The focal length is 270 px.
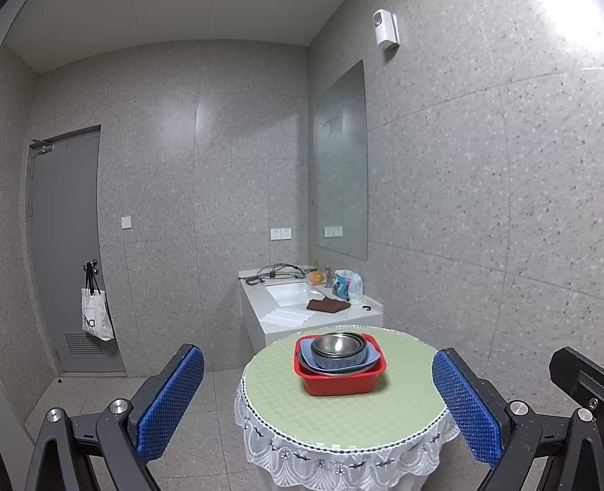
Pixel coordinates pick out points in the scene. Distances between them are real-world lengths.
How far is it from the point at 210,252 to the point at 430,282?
1.591m

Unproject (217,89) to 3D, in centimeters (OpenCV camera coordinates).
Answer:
(-71.5, -131.2, 193.3)

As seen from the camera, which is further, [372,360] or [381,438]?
[372,360]

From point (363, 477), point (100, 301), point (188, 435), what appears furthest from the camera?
point (100, 301)

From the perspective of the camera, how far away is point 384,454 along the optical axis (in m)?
0.302

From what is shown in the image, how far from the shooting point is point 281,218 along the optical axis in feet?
7.105

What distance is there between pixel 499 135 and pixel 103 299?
256.2cm

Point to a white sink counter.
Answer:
(330, 320)

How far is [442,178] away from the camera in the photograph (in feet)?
2.829

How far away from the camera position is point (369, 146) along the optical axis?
1.320m

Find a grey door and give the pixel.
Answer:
(66, 247)

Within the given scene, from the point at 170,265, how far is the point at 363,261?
4.652 ft

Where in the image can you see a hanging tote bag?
(96, 316)

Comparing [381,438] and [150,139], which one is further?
[150,139]

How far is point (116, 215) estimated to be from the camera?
5.760 feet

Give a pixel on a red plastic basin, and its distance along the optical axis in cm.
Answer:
[345,380], 46.2 cm

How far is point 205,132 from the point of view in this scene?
1.937 m

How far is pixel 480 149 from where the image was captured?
682 millimetres

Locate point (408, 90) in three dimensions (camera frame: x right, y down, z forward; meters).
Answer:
(0.443, -0.674, 0.969)

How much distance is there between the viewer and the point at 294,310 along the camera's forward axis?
1269 mm

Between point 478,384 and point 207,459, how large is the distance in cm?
158.3
